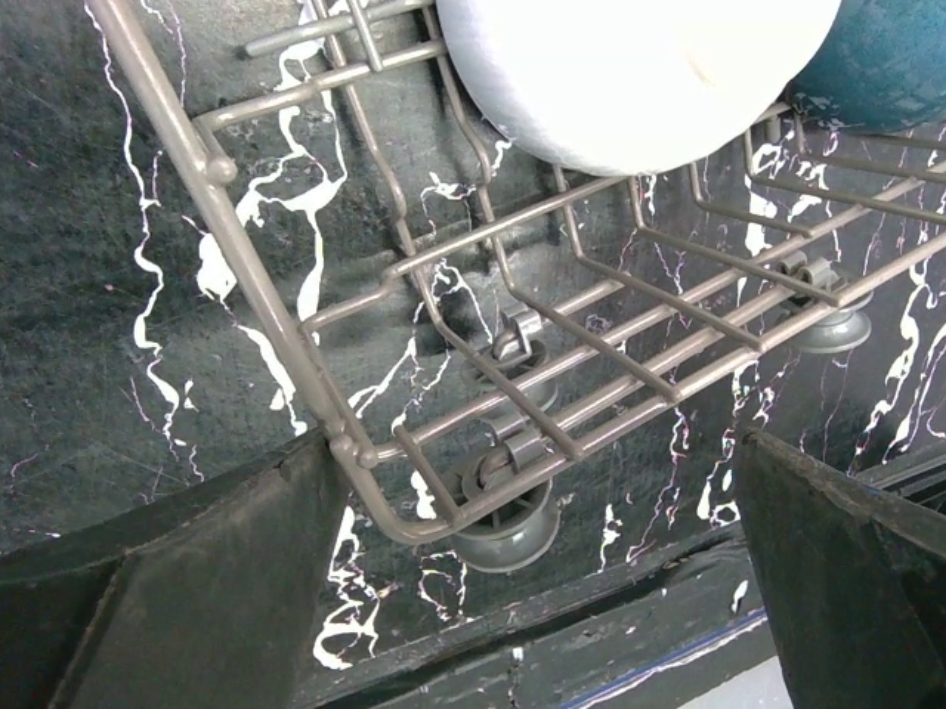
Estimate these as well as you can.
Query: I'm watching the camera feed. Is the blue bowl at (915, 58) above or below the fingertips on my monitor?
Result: The blue bowl at (915, 58) appears above the fingertips in the shot.
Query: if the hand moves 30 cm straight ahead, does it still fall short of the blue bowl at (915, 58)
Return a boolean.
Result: False
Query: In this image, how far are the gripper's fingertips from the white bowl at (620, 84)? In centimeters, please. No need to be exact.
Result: I'd put it at 9 cm.
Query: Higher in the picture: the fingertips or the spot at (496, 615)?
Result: In the picture, the fingertips appear higher than the spot at (496, 615).
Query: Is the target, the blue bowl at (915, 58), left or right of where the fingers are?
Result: Should be right.
